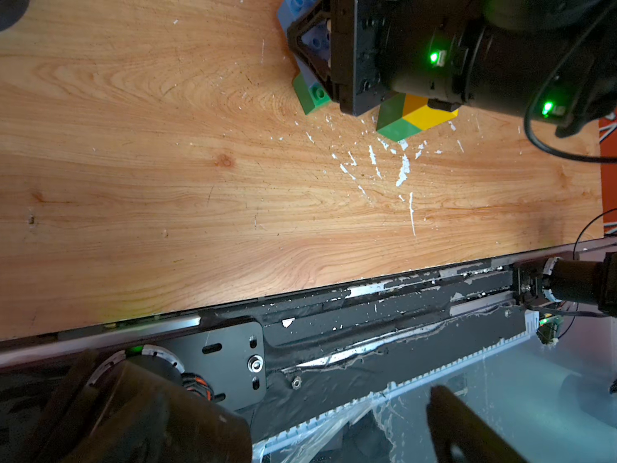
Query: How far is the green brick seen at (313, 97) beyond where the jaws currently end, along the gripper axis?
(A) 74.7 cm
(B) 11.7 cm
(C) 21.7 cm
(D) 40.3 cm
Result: (C) 21.7 cm
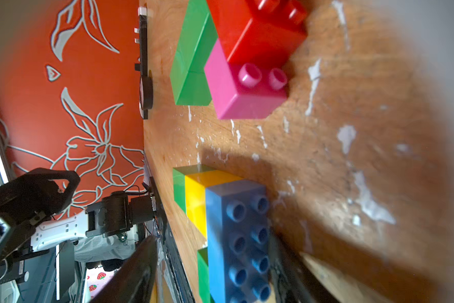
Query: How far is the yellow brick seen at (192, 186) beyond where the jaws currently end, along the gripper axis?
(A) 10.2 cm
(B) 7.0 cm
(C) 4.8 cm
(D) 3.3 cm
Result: (D) 3.3 cm
